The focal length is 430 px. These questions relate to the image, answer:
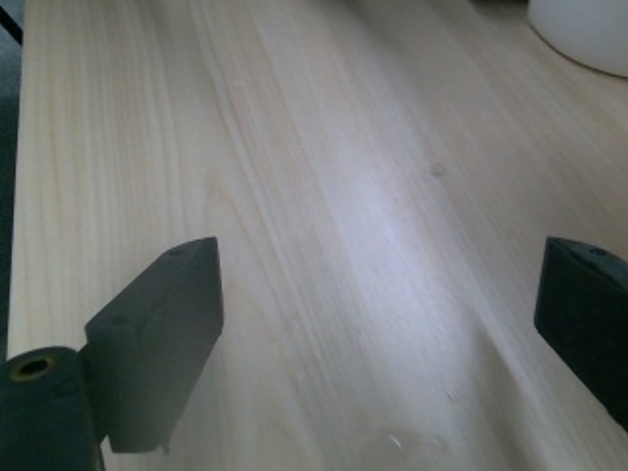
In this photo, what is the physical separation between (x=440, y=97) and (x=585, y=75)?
62 millimetres

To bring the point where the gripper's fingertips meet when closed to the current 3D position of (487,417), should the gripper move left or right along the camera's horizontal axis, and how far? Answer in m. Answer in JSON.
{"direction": "right", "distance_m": 0.031}

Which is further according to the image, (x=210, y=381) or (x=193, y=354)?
(x=210, y=381)

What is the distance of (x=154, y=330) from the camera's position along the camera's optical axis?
2.58 inches

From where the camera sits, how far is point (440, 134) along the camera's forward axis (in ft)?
0.528

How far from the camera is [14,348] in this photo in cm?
13.6

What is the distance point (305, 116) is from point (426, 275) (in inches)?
3.21

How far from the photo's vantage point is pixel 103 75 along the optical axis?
7.67 inches

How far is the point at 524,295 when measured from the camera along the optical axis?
0.128 m

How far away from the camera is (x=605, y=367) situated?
69 millimetres

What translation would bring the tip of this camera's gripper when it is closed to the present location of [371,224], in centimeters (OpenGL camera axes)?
(0.4, 1.0, -3.3)

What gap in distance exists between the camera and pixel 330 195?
0.152 m

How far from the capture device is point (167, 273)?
0.251 feet

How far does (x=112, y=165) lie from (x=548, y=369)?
16.6cm

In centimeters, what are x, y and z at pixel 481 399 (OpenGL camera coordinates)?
(4.7, -4.5, -11.5)

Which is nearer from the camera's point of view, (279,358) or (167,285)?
(167,285)

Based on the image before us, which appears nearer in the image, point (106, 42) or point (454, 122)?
point (454, 122)

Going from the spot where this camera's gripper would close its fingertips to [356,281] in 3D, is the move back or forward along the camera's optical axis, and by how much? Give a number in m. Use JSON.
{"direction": "forward", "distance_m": 0.024}

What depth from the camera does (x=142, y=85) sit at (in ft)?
0.621

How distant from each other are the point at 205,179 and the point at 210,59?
2.62 inches

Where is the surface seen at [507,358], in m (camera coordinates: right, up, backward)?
(0.056, -0.035, -0.119)

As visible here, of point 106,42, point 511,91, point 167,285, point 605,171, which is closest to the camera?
point 167,285

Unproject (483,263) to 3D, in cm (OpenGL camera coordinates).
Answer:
(5.5, -0.9, -13.4)

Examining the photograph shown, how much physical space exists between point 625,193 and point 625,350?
10.1 centimetres

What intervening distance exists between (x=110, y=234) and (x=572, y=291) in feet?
0.466

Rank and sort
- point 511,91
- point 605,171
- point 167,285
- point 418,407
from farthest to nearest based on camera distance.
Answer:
point 511,91
point 605,171
point 418,407
point 167,285

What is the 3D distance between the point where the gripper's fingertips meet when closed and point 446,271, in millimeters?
35
